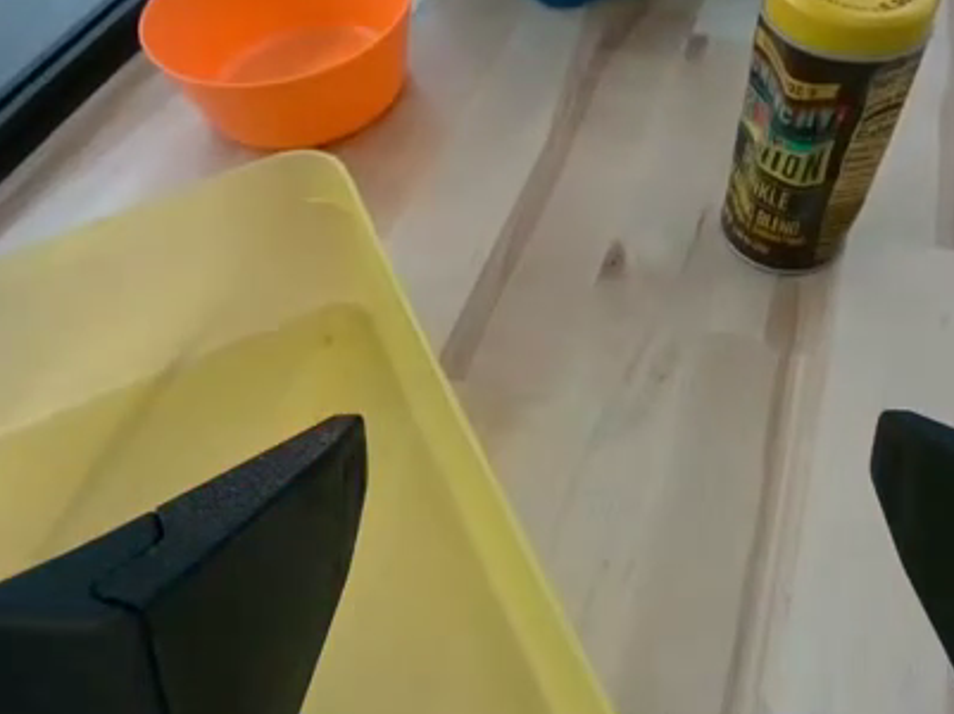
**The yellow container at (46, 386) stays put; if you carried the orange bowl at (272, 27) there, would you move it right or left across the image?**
left

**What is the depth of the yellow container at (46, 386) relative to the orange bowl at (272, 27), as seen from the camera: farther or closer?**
closer

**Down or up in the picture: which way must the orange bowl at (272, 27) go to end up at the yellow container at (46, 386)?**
down

